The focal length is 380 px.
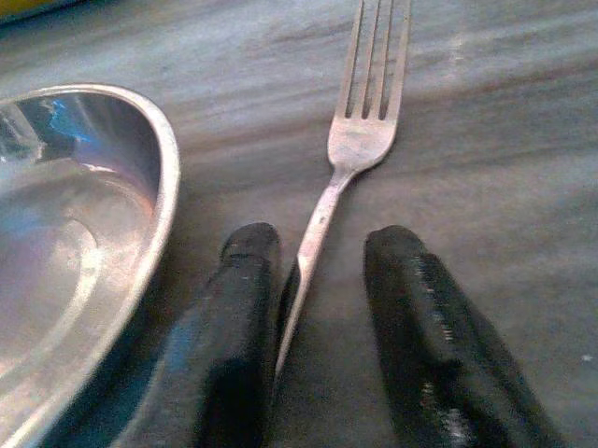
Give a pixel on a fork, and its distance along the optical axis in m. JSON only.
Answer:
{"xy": [366, 141], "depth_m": 0.126}

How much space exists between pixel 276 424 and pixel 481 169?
0.088 meters

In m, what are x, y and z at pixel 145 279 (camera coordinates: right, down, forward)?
(-0.033, 0.013, 0.081)

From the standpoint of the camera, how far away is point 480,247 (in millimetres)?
96

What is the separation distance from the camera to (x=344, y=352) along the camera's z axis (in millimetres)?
87

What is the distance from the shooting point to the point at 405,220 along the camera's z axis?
4.19 inches

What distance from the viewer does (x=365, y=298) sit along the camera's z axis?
9.4cm

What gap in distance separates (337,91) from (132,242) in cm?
9.3

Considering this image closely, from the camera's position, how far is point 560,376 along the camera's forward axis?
0.248ft

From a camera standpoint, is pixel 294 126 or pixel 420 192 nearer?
pixel 420 192

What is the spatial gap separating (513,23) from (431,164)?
0.080 metres

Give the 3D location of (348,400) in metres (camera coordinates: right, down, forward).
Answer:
(0.011, 0.039, 0.081)

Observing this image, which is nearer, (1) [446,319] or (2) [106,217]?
(1) [446,319]

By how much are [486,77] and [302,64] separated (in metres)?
0.074

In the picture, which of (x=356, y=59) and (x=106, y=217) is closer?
(x=106, y=217)

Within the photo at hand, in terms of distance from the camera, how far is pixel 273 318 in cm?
7.5

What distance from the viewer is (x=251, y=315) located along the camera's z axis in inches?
2.67

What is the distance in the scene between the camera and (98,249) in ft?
0.419
